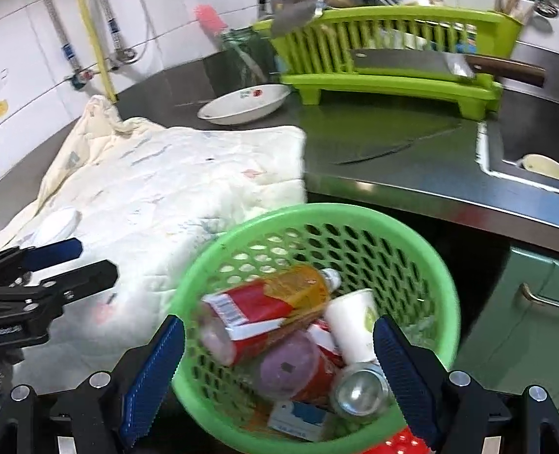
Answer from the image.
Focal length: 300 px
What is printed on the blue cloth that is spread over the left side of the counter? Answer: The cloth spread over the left side of the counter is white or cream, not blue, and no print is discernible on it.
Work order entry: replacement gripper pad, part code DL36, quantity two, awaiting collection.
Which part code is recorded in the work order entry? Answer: DL36
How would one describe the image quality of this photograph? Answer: Somewhat soft, with purple colour fringing
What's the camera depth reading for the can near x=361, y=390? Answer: Roughly 9.9 inches
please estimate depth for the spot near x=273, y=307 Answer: Roughly 11.1 inches
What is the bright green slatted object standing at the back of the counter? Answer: A plastic dish rack
